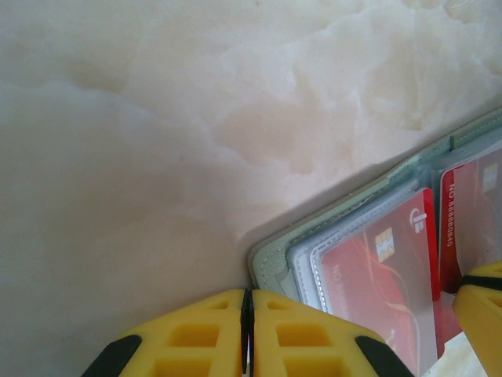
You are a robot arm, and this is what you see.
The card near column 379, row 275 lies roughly 4.7 centimeters from the fingertips.
